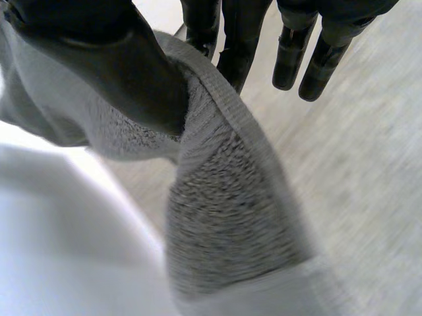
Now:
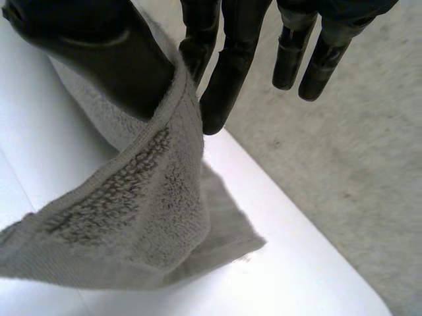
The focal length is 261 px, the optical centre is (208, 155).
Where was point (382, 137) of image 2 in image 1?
[370, 307]
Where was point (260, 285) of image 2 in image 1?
out of view
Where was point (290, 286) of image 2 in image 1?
out of view
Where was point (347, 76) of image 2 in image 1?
[320, 234]
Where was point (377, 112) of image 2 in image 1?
[358, 277]
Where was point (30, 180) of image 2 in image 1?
out of view
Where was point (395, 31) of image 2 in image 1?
[356, 196]
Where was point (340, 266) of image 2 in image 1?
out of view
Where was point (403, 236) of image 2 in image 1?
out of view
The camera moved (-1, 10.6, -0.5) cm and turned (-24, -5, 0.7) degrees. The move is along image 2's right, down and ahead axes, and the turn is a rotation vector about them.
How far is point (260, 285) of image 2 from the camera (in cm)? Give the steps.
Same point in image 1: out of view, so can't triangulate
Depth ≈ 37.0 cm
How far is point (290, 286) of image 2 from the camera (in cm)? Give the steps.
Same point in image 1: out of view, so can't triangulate
Depth ≈ 40.9 cm
